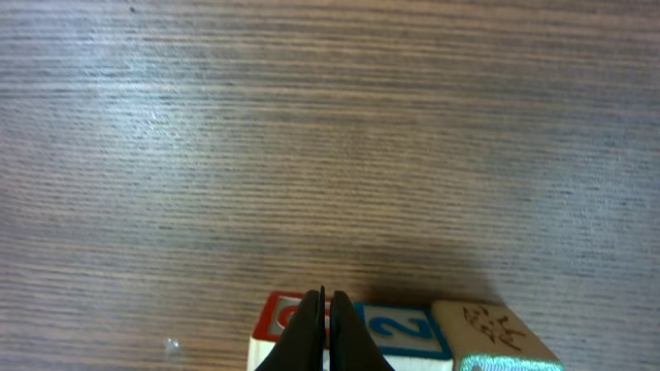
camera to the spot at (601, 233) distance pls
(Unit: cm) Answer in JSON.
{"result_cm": 11.8}
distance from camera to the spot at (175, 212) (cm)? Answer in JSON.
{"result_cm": 12.1}
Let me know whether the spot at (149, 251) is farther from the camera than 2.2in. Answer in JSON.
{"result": true}
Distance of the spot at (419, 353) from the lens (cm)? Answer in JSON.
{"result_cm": 9.7}
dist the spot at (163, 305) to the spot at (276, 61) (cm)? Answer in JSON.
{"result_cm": 10.0}
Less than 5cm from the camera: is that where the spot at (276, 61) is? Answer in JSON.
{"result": false}
